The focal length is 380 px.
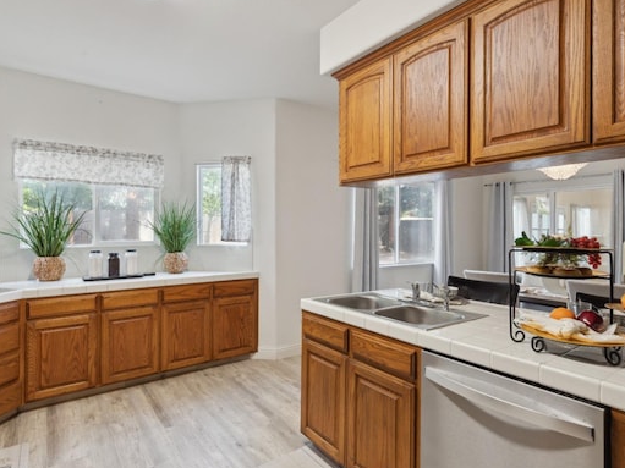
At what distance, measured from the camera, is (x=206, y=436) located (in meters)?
2.51

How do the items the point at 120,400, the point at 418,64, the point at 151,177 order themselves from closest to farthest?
the point at 418,64 → the point at 120,400 → the point at 151,177

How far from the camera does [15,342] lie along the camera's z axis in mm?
2643

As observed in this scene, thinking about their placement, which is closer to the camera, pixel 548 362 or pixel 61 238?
pixel 548 362

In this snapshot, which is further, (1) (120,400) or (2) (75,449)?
(1) (120,400)

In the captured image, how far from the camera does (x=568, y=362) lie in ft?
4.31

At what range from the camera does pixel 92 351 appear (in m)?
3.00

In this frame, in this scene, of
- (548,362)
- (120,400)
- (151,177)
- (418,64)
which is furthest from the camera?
(151,177)

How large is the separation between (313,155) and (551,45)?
2.94m

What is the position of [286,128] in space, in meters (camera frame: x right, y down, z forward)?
(-0.28, -1.13, 4.08)

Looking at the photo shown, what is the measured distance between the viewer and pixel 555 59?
4.94ft

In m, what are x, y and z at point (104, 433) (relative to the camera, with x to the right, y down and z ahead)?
(-1.39, 1.33, 2.51)

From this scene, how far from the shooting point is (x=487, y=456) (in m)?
1.44

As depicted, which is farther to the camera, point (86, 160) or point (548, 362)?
point (86, 160)

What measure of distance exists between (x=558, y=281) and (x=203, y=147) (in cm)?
377

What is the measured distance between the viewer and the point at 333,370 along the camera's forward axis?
7.14ft

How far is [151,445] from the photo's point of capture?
2.39m

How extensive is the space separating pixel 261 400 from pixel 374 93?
7.94 feet

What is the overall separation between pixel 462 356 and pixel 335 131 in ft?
11.3

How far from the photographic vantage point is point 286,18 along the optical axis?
247 centimetres

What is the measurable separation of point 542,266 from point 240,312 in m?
2.83

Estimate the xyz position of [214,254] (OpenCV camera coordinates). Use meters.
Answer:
(-1.06, 0.22, 4.10)

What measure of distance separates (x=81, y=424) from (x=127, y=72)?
111 inches
